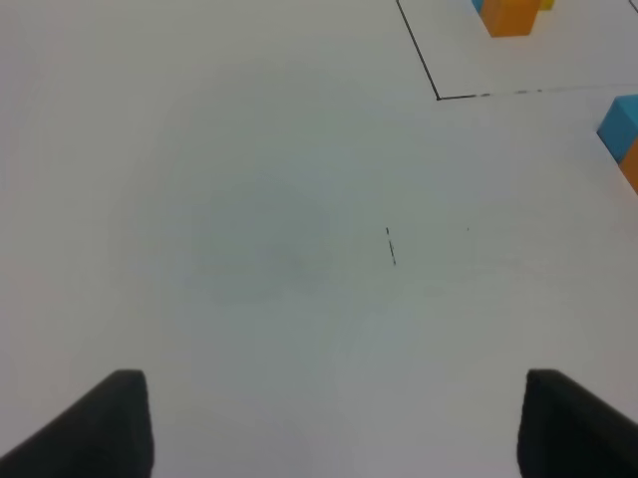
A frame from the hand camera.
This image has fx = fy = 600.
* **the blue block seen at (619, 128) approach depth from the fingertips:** 15 in
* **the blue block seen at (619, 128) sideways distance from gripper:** 9 in to the right
